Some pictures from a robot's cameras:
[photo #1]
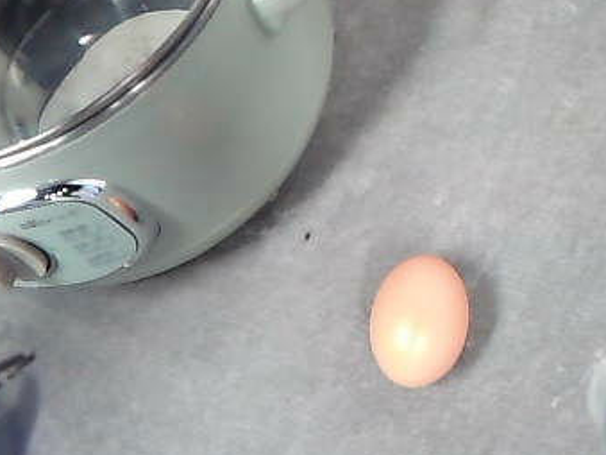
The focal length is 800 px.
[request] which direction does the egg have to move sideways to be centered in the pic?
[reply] left
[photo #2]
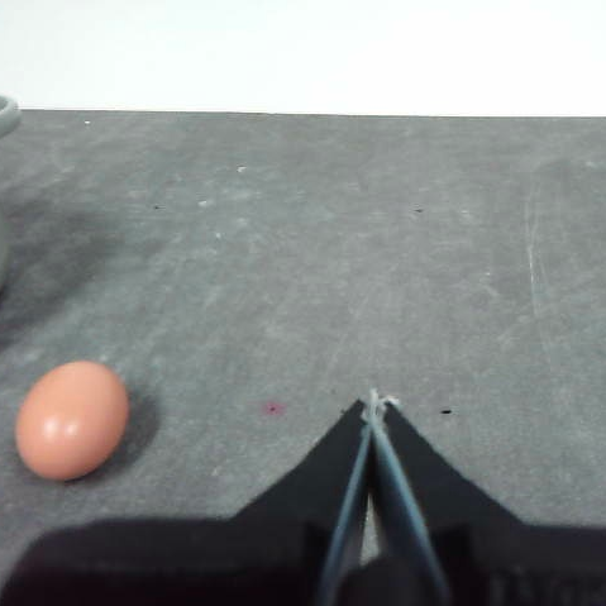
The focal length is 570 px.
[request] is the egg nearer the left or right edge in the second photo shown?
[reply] left
